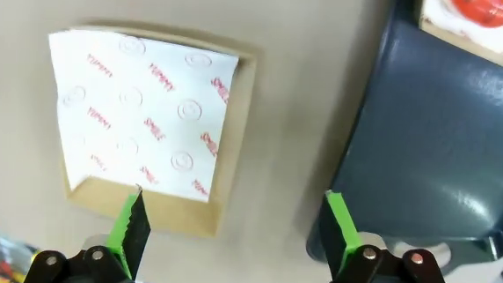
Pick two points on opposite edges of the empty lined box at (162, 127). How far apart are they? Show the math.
Actual span ≈ 14.1 cm
Edges: (56, 110), (242, 141)
Apparent span = √((242 − 56)² + (141 − 110)²) = 189 px
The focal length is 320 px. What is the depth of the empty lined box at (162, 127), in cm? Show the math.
Depth = focal length × actual span ÷ apparent span = 320 × 14.1 ÷ 189 = 23.9 cm
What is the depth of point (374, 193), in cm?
24.9
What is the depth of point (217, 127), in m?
0.240
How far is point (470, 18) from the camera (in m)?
0.165
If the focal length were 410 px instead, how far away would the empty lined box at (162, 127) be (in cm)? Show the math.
Depth = focal length × actual span ÷ apparent span = 410 × 14.1 ÷ 189 = 30.6 cm
